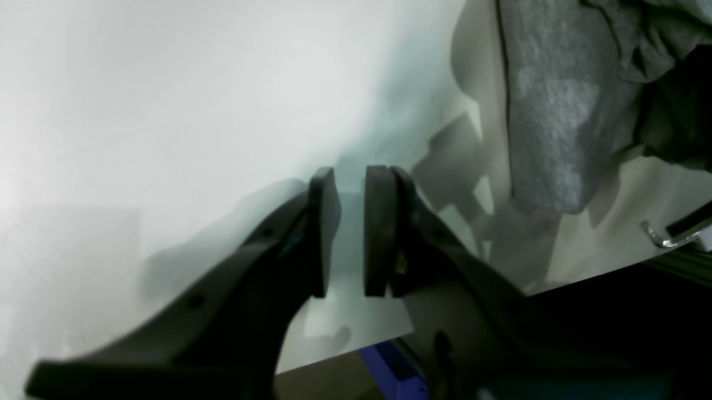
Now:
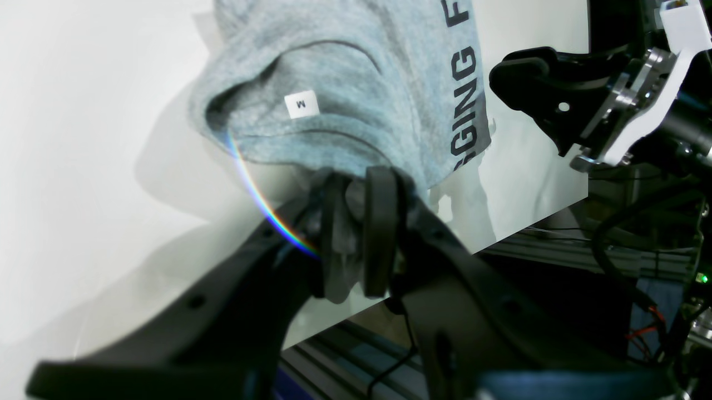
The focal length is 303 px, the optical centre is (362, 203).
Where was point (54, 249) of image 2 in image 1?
[233, 200]
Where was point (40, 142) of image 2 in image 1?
[228, 87]
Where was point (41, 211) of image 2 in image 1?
[225, 160]
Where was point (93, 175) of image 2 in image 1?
[270, 126]
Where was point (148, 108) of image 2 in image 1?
[325, 54]
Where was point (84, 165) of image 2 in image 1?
[263, 115]
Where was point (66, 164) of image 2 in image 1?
[248, 112]
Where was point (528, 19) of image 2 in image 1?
out of view
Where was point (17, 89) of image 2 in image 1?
[210, 27]
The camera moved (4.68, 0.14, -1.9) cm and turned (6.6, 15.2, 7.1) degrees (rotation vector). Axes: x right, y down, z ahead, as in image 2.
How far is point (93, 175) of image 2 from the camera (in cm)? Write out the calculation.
Match in image 1: (270, 126)
Lens distortion: small
With the camera's turn undone = (270, 126) rotated by (-6.6, -15.2, -7.1) degrees = (167, 173)
Parallax in x = 167 − 93 = 74 px
Pixels from centre = 167 − 362 = -195 px
Depth = (focal length × move right − pixels from centre × move ahead) / parallax = (303 × 4.68 − (-195) × (-1.9)) / 74 = (1418.04 − 370.5) / 74 = 1047.54 / 74 = 14.2 cm
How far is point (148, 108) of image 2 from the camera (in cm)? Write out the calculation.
Match in image 1: (325, 54)
Lens distortion: small
With the camera's turn undone = (325, 54) rotated by (-6.6, -15.2, -7.1) degrees = (226, 97)
Parallax in x = 226 − 148 = 78 px
Pixels from centre = 226 − 362 = -136 px
Depth = (focal length × move right − pixels from centre × move ahead) / parallax = (303 × 4.68 − (-136) × (-1.9)) / 78 = (1418.04 − 258.4) / 78 = 1159.64 / 78 = 14.9 cm
